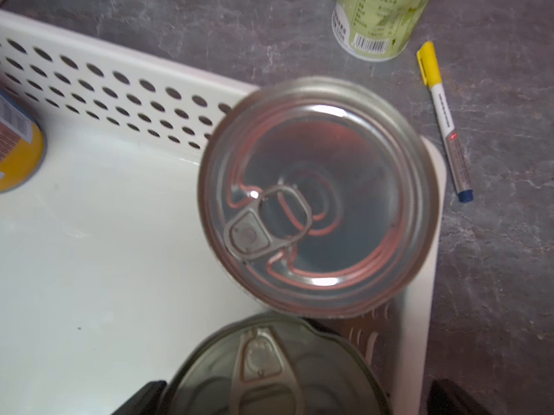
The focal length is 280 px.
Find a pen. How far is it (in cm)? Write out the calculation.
Position in the image: (426, 55)
Opposite edges: (423, 45), (466, 201)
Size in the image = sqrt((466 - 423)^2 + (201 - 45)^2) = 162 px
Actual size ≈ 14.0 cm
Distance = focal length * actual size / size in the image = 280 * 14.0 / 162 = 24.2 cm
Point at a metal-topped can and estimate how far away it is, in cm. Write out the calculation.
Position in the image: (318, 192)
Opposite edges: (231, 111), (405, 285)
Size in the image = sqrt((405 - 231)^2 + (285 - 111)^2) = 246 px
Actual size ≈ 8.6 cm
Distance = focal length * actual size / size in the image = 280 * 8.6 / 246 = 9.8 cm
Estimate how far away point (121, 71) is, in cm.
15.0
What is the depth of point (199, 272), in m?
0.199
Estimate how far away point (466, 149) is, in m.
0.243
